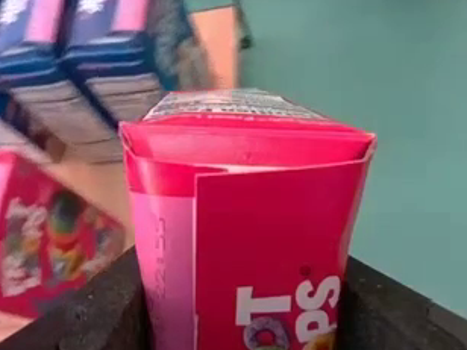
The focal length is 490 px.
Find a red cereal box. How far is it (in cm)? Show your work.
Pixel: (246, 168)
Endpoints: (140, 266), (344, 266)
Size in pixels = 344 - 140 = 204 px
Real size ≈ 3.2 cm
Depth = focal length * real size / size in pixels = 490 * 3.2 / 204 = 7.7 cm
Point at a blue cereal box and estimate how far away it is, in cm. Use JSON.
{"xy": [134, 53], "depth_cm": 23.4}
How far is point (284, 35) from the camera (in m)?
0.403
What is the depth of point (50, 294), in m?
0.246
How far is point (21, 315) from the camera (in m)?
0.225
